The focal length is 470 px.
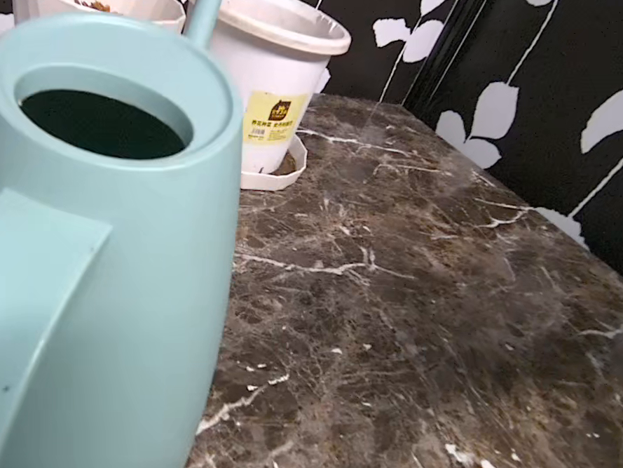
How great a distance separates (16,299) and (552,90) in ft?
2.874

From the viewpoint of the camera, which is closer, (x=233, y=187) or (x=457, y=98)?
(x=233, y=187)

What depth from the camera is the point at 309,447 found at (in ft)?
0.904

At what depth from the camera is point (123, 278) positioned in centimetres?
12.3

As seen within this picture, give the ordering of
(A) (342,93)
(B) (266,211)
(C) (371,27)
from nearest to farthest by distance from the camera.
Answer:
(B) (266,211), (C) (371,27), (A) (342,93)

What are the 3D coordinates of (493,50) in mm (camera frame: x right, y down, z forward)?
(299, -296, 891)

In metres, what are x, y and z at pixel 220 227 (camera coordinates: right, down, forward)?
(-0.030, -0.002, 0.149)

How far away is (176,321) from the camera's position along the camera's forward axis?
145 mm

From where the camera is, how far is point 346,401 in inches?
12.38

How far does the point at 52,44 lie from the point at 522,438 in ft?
1.215

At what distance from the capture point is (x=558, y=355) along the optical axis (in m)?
0.469

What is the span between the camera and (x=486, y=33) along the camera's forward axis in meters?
0.901

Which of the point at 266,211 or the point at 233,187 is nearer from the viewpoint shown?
the point at 233,187

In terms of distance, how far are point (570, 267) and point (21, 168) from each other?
649 mm

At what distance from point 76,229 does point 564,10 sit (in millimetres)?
882

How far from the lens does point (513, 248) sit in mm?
616

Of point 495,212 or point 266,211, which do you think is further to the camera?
point 495,212

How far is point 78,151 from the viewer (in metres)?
0.110

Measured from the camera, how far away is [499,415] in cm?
37.1

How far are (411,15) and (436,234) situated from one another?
0.460 meters

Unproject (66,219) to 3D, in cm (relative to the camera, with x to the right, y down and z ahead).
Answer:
(-6.1, -0.3, 10.8)

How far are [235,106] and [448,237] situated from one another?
1.480 ft

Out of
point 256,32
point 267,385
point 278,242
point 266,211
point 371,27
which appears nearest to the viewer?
point 267,385
